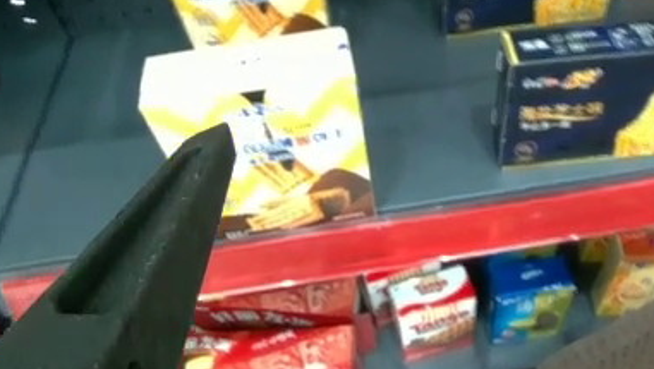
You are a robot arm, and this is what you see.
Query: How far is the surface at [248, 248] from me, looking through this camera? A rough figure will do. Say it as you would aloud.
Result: sixteen inches
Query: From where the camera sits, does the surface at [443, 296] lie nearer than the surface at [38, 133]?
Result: no
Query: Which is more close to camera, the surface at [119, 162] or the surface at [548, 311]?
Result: the surface at [119, 162]
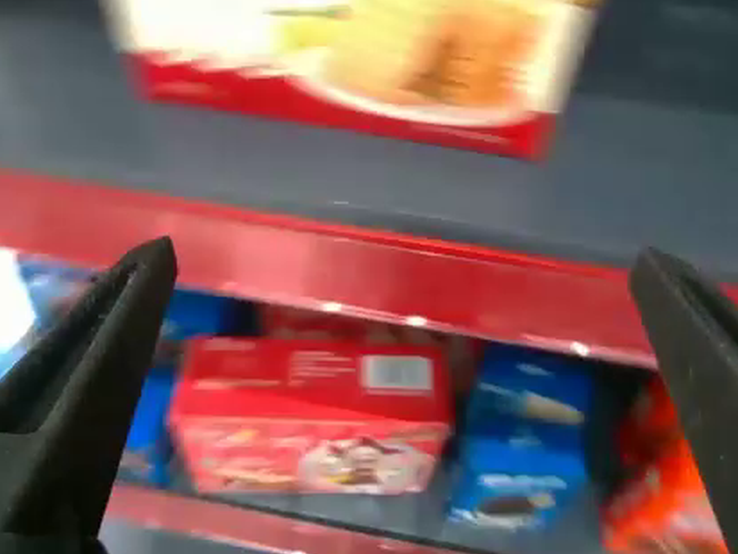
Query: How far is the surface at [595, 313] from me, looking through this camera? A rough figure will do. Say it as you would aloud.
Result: ten inches
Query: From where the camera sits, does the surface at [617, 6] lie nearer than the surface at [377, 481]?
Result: yes
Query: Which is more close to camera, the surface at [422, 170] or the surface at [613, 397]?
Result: the surface at [422, 170]
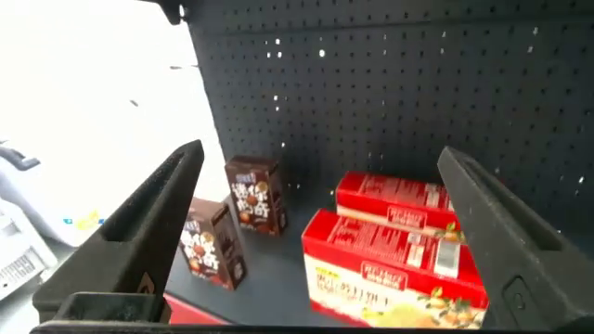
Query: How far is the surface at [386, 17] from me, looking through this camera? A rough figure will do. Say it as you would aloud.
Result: seventeen inches
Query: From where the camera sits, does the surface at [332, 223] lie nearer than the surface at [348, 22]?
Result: yes
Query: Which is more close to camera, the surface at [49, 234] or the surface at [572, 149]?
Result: the surface at [572, 149]
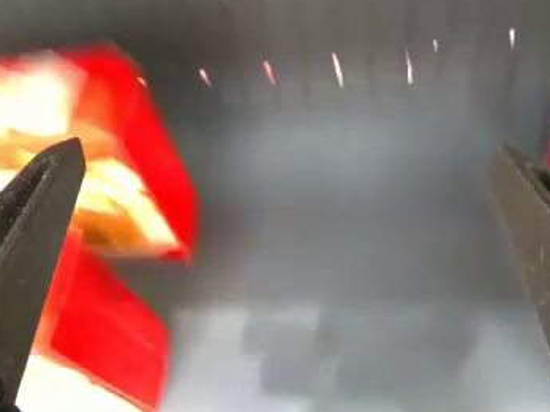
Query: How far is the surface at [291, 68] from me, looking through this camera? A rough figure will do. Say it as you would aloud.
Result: fifteen inches
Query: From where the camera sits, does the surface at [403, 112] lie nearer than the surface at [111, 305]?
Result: no
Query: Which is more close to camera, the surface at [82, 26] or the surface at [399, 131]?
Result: the surface at [82, 26]
